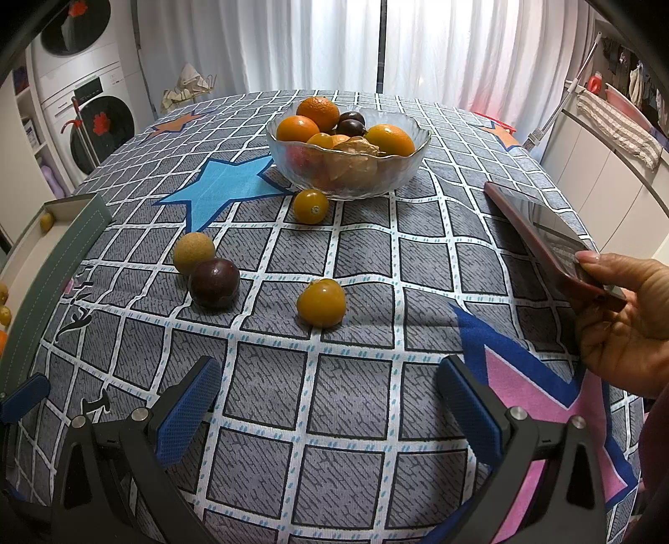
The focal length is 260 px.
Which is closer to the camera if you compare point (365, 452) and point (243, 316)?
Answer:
point (365, 452)
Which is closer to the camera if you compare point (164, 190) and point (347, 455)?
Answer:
point (347, 455)
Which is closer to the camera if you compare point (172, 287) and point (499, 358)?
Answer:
point (499, 358)
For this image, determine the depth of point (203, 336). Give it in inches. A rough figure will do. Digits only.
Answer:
5
